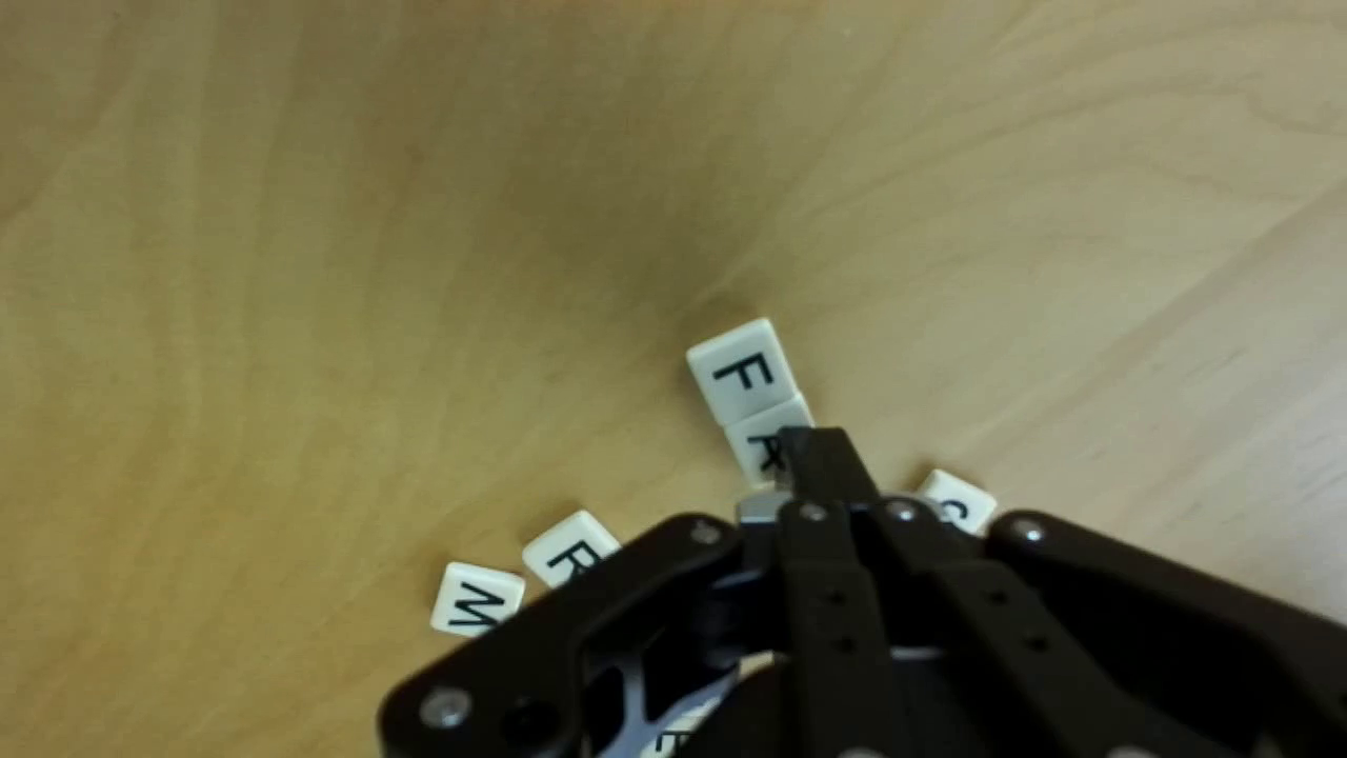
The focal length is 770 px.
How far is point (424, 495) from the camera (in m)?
0.171
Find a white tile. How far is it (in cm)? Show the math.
Position in the image: (737, 361)
Edges: (701, 390), (783, 354)
Size in pixels = sqrt((783 - 701)^2 + (390 - 354)^2) = 90 px
Physical size: about 1.8 cm
Depth = focal length * physical size / size in pixels = 770 * 1.8 / 90 = 15.4 cm
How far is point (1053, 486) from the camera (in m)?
0.188
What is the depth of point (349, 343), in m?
0.153
